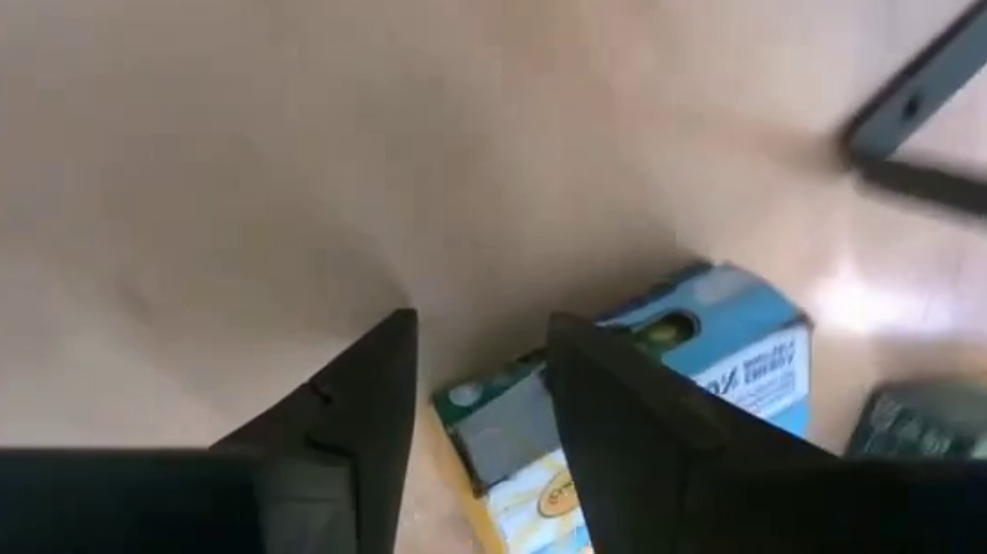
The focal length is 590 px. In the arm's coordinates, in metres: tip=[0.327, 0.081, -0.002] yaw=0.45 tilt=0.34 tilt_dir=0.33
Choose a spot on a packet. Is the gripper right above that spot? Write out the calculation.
Packet: at (757, 369)
Where the gripper would land: (477, 308)
Gap right in the picture ≈ 0.046 m
Gap up in the picture ≈ -0.008 m
Picture right, in the arm's axes = (cos(yaw), sin(yaw)) = (cos(0.45), sin(0.45)) = (0.900, 0.435)
Picture up, in the arm's axes = (-sin(yaw), cos(yaw)) = (-0.435, 0.900)
Move = gap right * picture right + gap up * picture up = 0.046 * (0.900, 0.435) + (-0.008) * (-0.435, 0.900) = (0.045, 0.013) m
Goal = tip + move = (0.327, 0.081) + (0.045, 0.013) = (0.372, 0.094) m
Length of the move = sqrt(0.045^2 + 0.013^2) = 0.047 m
Lined up (within 0.02 m)? 0.047 >= 0.02, so no
